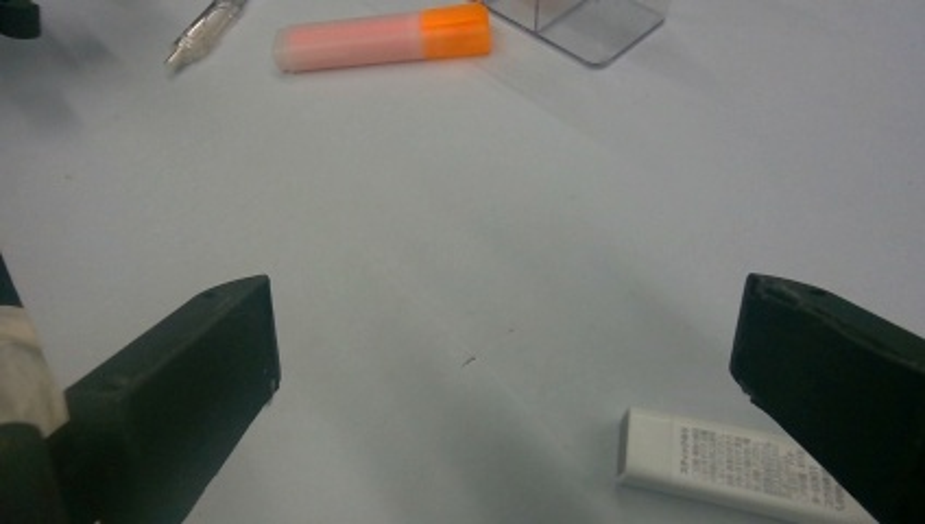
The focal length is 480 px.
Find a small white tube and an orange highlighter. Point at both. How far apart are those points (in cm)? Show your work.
Small white tube: at (740, 468), depth ≈ 12.4 cm
Orange highlighter: at (435, 33), depth ≈ 24.2 cm
Gap in the image plane ≈ 19.2 cm
Depth gap = 24.2 − 12.4 = 11.8 cm
Straight-line distance = √(gap in the image plane² + depth gap²) = √(19.2² + 11.8²) = 22.5 cm
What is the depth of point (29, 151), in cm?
24.8
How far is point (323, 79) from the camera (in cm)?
25.3
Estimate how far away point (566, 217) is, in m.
0.195
